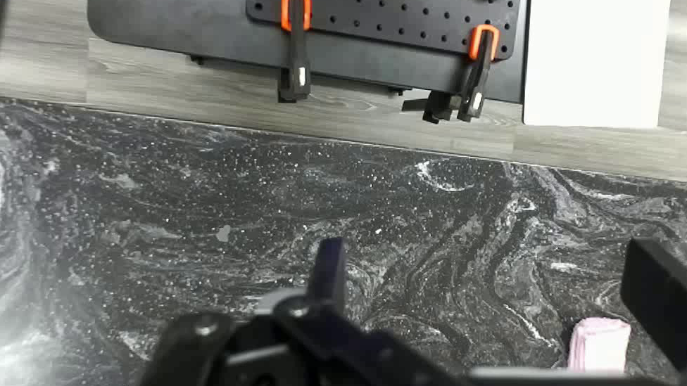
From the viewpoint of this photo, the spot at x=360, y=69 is 57.0 cm away.
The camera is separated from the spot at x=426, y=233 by 54.5 cm.
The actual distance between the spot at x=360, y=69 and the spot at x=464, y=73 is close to 12.5 cm.
